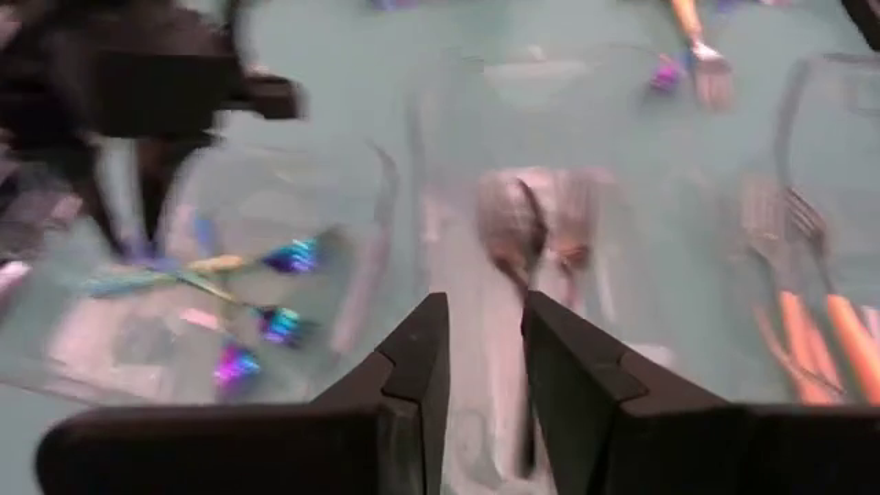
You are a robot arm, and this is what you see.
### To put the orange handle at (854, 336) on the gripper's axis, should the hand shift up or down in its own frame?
down

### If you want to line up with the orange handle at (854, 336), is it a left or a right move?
right

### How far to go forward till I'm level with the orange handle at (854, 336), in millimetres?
roughly 148 millimetres

